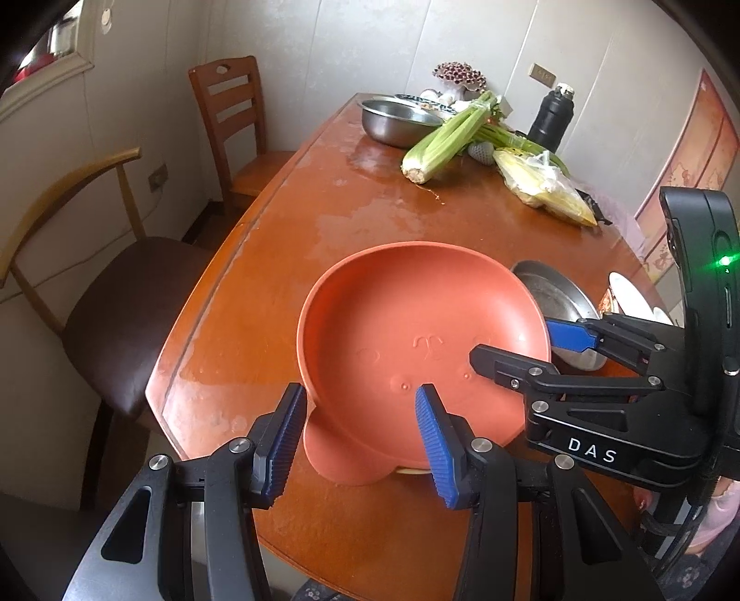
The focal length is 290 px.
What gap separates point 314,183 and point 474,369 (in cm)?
28.0

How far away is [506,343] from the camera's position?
0.172 meters

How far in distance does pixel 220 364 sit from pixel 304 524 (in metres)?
0.111

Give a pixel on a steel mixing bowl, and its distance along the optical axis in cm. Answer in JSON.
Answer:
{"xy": [397, 121], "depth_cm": 39.0}

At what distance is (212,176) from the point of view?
1107 millimetres

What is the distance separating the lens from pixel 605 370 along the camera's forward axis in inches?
8.82

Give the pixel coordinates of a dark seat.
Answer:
(115, 324)

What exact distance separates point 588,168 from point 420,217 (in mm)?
1390

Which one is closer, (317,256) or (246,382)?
(246,382)

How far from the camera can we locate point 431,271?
0.188 m

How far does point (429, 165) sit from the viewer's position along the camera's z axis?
0.335 m

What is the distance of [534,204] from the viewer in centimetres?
40.9

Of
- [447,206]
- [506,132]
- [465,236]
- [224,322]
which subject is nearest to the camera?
[224,322]

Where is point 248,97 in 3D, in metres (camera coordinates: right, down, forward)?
(-0.449, -0.841, 0.789)

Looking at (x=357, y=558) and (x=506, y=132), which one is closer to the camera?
(x=357, y=558)

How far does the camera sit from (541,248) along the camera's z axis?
33.5 centimetres

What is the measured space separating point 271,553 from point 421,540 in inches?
3.30

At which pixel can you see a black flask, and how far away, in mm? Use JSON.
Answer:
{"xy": [552, 115], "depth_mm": 519}

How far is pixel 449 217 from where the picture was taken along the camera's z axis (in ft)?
1.058

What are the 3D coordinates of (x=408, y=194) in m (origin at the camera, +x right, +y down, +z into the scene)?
(0.056, -0.156, 0.339)
